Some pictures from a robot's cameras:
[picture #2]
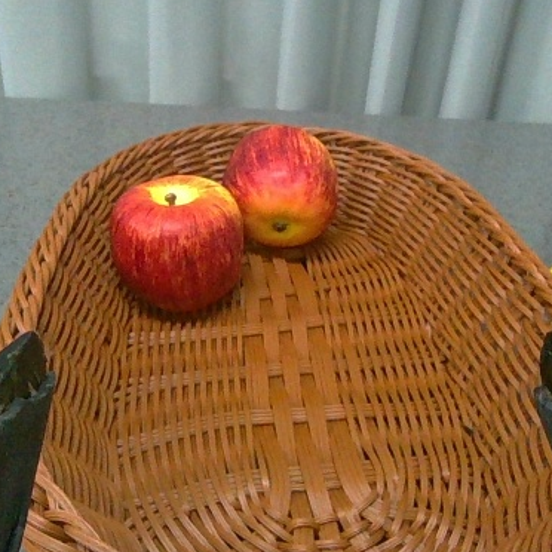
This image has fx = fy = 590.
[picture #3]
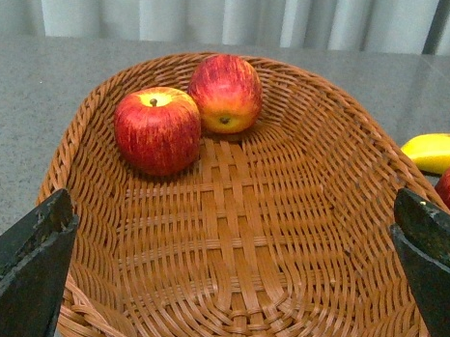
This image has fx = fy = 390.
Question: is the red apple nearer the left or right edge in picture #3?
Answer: left

